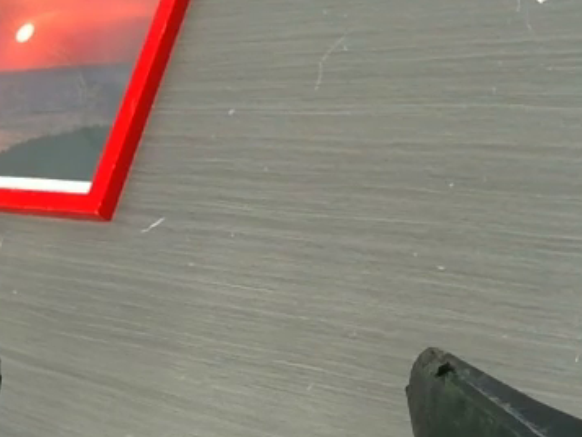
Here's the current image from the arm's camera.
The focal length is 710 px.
[request] Which is closer to the camera if you compare point (242, 145) and point (431, 198)?
[reply] Point (431, 198).
[request] Tell me the distance from the viewpoint to point (18, 330).
[reply] 62.9 centimetres.
[request] Measure the straight-line distance from point (291, 291) to point (242, 145).
[reply] 15.0 centimetres.
[request] Estimate the distance between the camera and point (354, 357).
[reply] 49.5 centimetres.
[request] Give me the direct distance from point (307, 211) to point (18, 330).
[reply] 29.5 centimetres.
[request] How far back from the lens is point (307, 211)?
[reply] 56.3 centimetres.
[request] Could you work out the distance between point (431, 198) and point (427, 142)?
[reply] 4.7 centimetres.
